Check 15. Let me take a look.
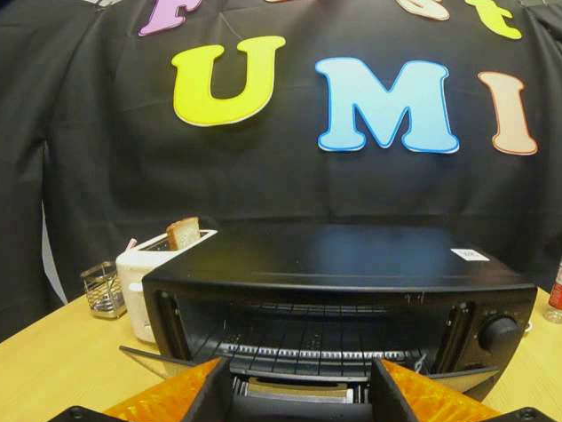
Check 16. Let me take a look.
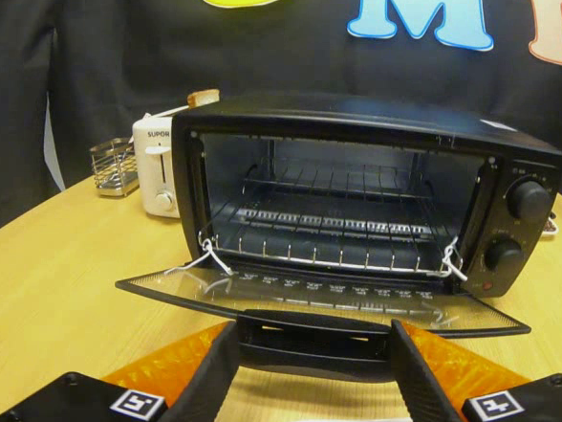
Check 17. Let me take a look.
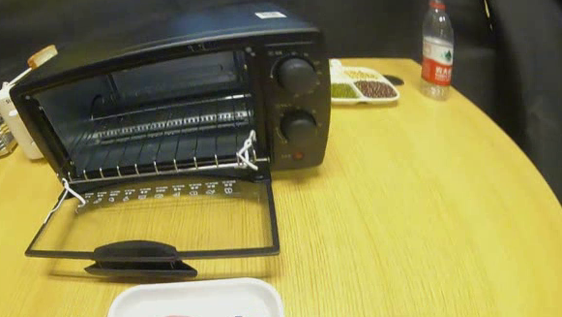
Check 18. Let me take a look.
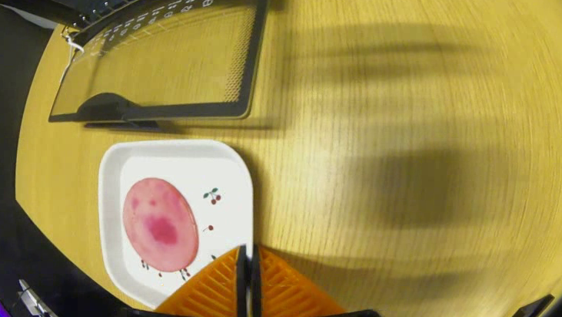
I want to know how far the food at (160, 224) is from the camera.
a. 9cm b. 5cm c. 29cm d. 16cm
d. 16cm
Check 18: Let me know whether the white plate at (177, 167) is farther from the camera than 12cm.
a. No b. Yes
b. Yes
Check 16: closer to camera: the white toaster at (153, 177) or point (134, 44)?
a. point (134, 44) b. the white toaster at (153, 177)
b. the white toaster at (153, 177)
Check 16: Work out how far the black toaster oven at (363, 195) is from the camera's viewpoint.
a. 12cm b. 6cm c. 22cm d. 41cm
d. 41cm
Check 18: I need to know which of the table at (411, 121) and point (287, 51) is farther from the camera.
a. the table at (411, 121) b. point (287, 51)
b. point (287, 51)
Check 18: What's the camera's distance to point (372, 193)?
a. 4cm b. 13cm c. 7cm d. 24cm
b. 13cm
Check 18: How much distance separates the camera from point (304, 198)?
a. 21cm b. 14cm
b. 14cm
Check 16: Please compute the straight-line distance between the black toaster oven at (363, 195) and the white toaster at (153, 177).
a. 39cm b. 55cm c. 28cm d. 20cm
c. 28cm
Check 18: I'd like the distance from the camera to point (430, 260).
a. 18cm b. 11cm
b. 11cm
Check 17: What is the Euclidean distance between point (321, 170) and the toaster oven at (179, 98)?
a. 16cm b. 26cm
b. 26cm
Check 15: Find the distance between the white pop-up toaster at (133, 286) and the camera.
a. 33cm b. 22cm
a. 33cm
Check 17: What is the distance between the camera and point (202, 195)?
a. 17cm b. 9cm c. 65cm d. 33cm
d. 33cm
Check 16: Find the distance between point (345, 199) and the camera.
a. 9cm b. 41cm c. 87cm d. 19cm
b. 41cm
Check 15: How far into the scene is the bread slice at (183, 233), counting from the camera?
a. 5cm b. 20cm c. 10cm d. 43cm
d. 43cm
